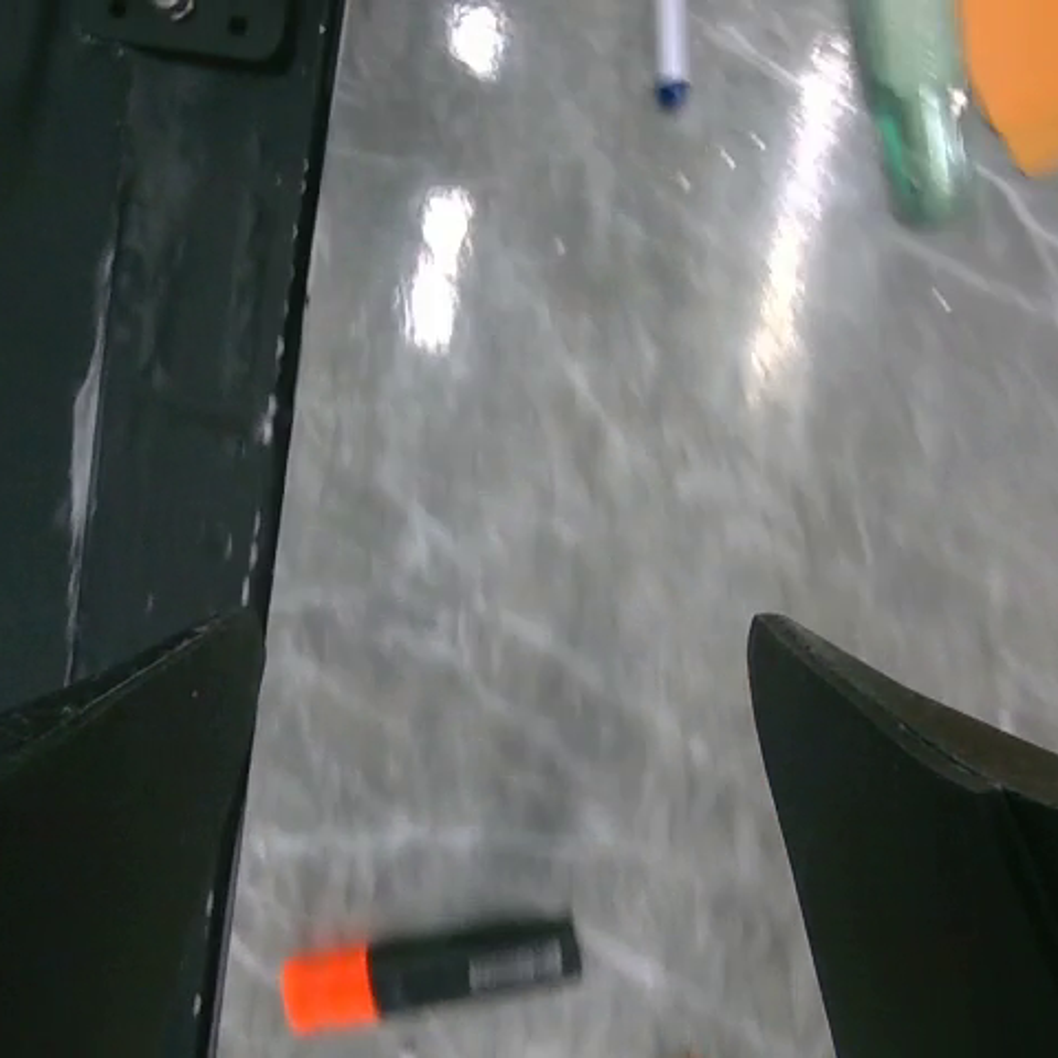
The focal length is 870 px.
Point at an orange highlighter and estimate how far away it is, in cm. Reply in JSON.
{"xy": [340, 990], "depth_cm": 30.2}
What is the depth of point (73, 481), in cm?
30.0
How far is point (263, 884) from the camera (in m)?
0.316
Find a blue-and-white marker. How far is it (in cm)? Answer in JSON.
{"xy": [673, 71], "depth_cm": 26.5}
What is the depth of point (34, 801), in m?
0.082
